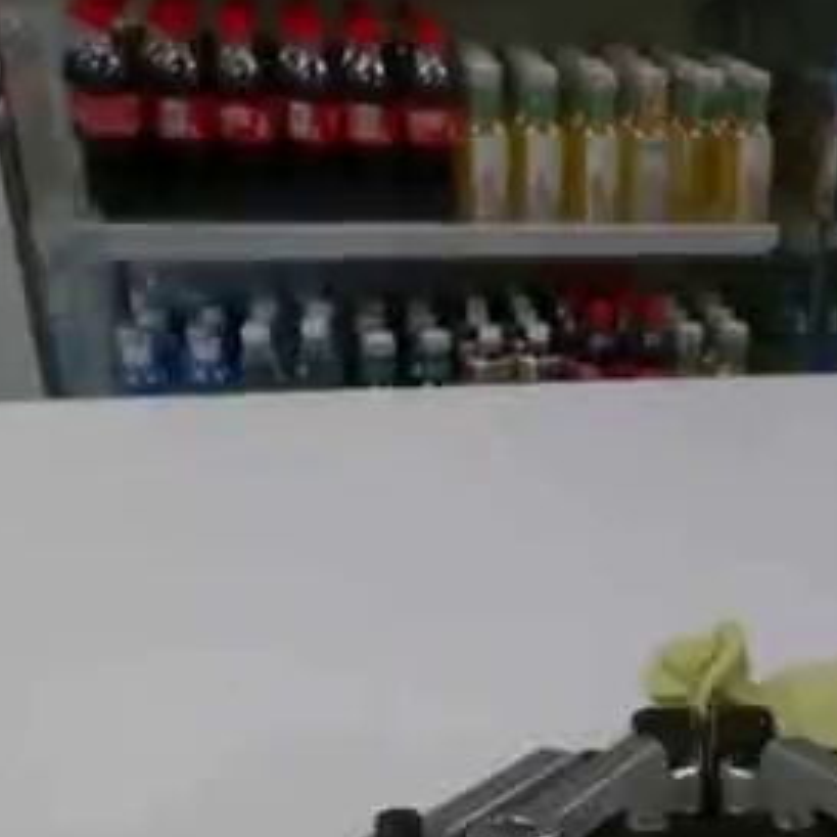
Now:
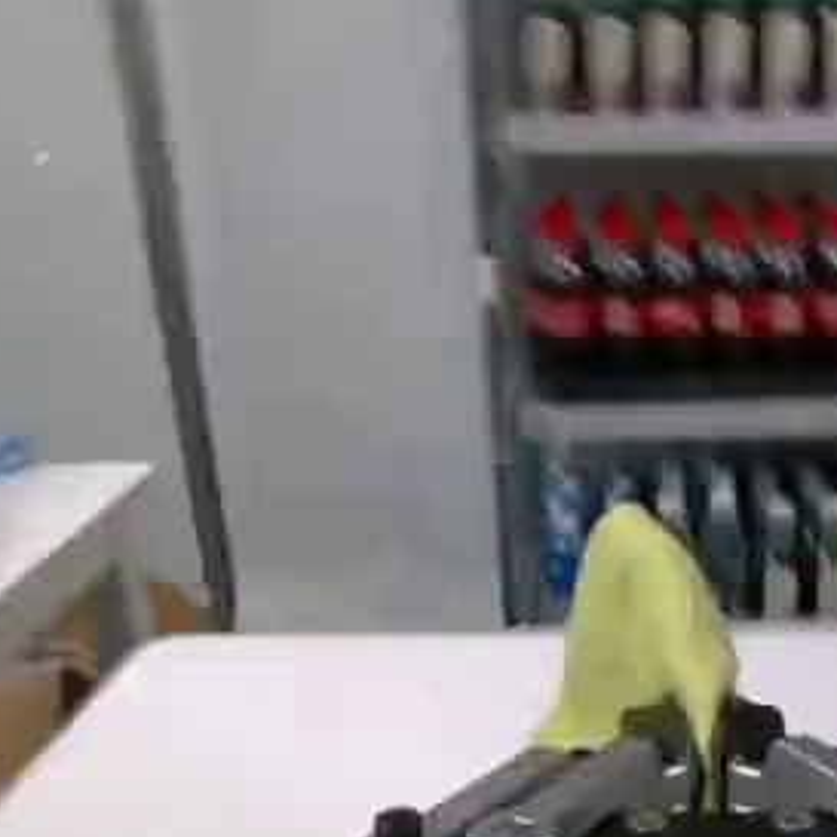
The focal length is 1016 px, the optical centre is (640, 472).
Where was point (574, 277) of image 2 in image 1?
[113, 67]
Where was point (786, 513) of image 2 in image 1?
[385, 342]
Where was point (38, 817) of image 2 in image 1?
out of view
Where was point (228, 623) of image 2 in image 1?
out of view
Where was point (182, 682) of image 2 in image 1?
out of view
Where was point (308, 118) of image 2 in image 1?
out of view
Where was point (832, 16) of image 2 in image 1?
out of view
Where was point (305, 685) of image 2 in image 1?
out of view
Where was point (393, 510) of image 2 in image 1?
out of view
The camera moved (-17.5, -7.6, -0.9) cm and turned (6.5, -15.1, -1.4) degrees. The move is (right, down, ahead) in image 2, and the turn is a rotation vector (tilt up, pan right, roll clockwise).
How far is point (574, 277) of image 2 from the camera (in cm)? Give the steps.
In image 1: (113, 67)
Lens distortion: small
With the camera's turn undone = (113, 67) rotated by (-6.5, 15.1, 1.4) degrees = (438, 217)
Disparity in x = 438 - 574 = -136 px
Pixels from centre = 438 - 640 = -202 px
Depth = (focal length × move right - pixels from centre × move ahead) / disparity = (1016 × (-17.5) - (-202) × (-0.9)) / (-136) = (-17780 - 181.8) / (-136) = -17961.8 / (-136) = 132.1 cm
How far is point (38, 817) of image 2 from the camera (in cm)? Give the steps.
In image 1: out of view, so can't triangulate
Depth by eye ≈ 48.2 cm
